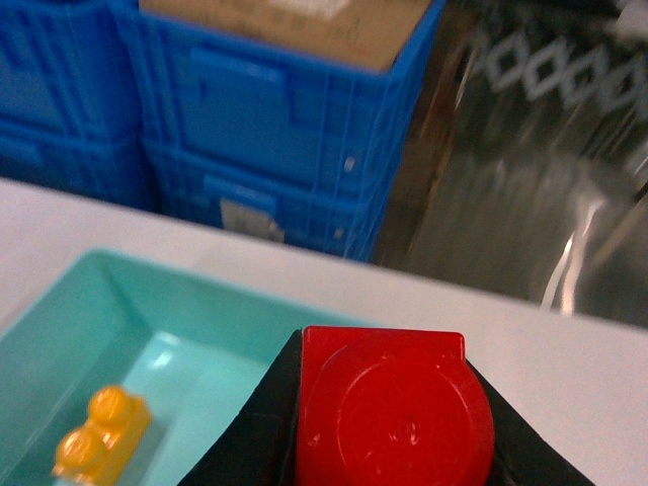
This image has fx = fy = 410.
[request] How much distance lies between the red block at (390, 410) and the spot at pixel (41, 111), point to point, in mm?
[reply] ~603 mm
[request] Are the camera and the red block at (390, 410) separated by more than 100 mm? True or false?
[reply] false
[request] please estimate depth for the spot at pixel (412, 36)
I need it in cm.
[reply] The spot at pixel (412, 36) sits about 47.9 cm away.
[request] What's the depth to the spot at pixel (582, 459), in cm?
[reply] About 36.9 cm from the camera.
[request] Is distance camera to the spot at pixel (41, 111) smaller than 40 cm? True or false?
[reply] false
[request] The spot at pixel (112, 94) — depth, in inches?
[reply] It's roughly 19.1 in from the lens.
